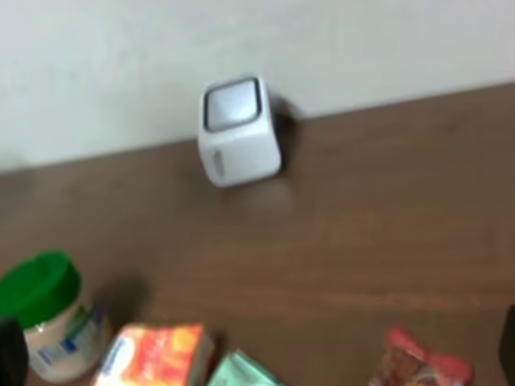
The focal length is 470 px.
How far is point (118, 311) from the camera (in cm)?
42.2
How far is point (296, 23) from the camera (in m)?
0.578
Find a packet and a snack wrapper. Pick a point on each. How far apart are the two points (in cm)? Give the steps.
Packet: at (421, 379), depth ≈ 26.2 cm
Snack wrapper: at (150, 378), depth ≈ 30.7 cm
Offset across the image ≈ 16.3 cm
Depth offset = 30.7 - 26.2 = 4.5 cm
Distance = √(offset across the image² + depth offset²) = √(16.3² + 4.5²) = 16.9 cm
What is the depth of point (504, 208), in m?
0.377
